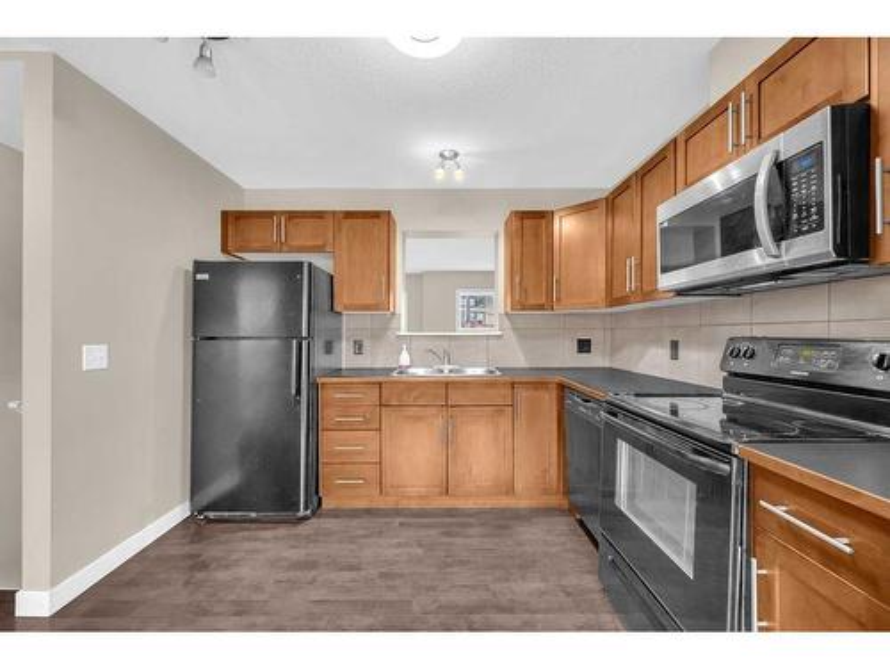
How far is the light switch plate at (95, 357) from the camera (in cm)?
214.5
